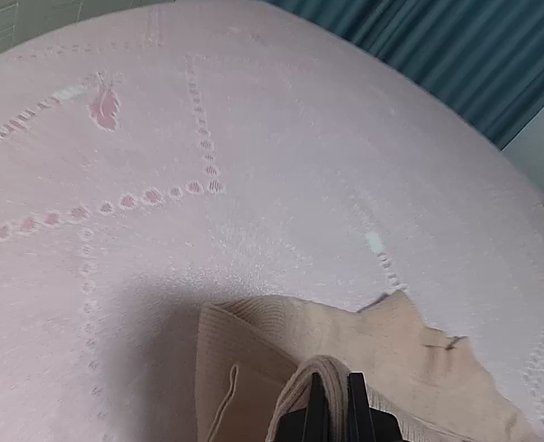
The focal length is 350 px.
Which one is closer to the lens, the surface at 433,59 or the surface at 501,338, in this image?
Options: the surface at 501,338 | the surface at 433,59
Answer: the surface at 501,338
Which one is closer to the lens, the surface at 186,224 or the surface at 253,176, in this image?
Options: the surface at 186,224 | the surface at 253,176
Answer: the surface at 186,224
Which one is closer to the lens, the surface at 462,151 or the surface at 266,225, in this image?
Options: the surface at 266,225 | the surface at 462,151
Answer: the surface at 266,225
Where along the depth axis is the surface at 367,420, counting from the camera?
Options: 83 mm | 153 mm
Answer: 83 mm
